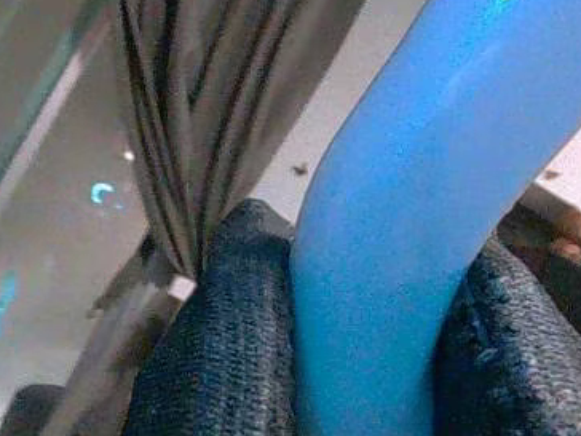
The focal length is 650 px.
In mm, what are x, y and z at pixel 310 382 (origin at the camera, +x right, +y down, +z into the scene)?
(2, 19, 77)

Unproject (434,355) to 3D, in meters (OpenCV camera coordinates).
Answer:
(0.017, 0.016, 0.075)

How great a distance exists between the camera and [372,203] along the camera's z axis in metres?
0.071

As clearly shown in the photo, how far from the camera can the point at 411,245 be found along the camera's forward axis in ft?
0.233

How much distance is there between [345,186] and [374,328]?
0.016 m

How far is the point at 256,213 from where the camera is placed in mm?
89

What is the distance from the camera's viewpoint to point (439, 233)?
0.071 metres

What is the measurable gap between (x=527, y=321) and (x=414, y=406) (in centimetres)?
1.8

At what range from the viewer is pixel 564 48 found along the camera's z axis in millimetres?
67

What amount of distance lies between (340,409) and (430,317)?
0.050ft

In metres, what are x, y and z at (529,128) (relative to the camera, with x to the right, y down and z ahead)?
(0.026, -0.010, 0.070)

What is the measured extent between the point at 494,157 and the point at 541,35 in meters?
0.014

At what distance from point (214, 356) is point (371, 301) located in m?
0.020

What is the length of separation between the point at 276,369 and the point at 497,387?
0.021 m

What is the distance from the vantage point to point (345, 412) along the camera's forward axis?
0.077 m

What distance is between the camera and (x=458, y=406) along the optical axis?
66 millimetres

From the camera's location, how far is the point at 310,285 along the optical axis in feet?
0.245

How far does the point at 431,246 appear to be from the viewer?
0.071m
